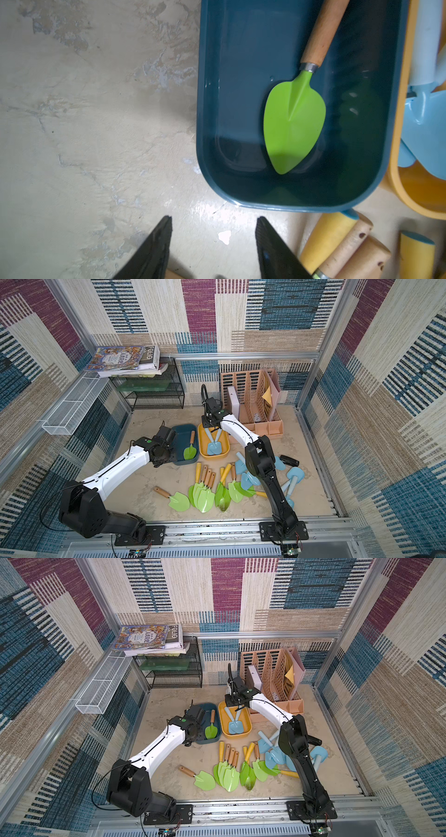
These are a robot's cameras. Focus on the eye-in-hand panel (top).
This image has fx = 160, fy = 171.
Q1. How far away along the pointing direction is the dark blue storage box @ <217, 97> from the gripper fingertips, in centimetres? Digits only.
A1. 12.6

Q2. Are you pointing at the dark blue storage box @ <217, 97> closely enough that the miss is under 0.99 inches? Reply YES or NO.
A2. NO

